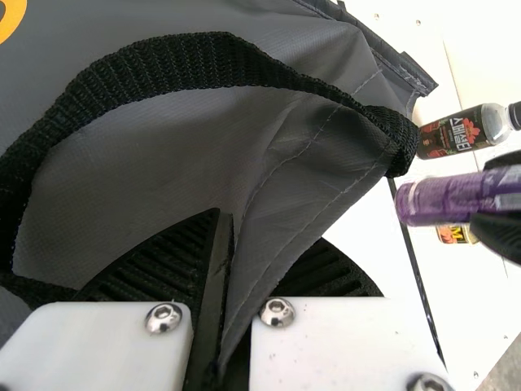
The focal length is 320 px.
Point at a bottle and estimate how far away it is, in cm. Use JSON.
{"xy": [480, 126], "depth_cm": 46.0}
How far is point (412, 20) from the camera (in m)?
0.617
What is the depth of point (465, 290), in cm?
57.5
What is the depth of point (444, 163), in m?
0.599
